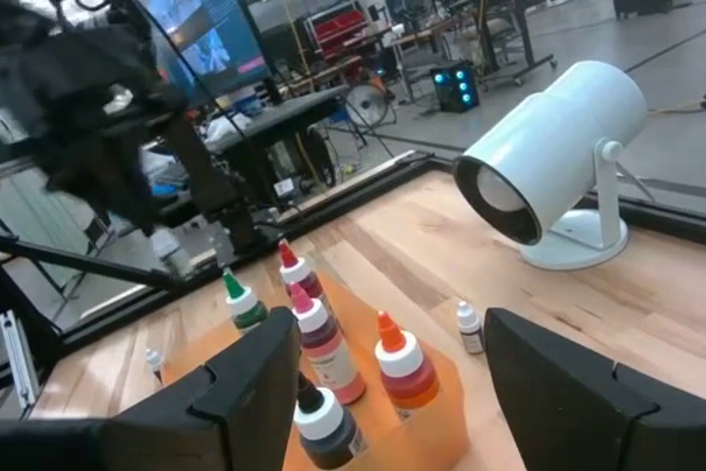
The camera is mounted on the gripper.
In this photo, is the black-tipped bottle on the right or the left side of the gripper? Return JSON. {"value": "left"}
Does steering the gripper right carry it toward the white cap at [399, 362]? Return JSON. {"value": true}
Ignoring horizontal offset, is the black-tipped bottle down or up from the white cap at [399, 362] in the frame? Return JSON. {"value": "down"}
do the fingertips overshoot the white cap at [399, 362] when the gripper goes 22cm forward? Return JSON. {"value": true}
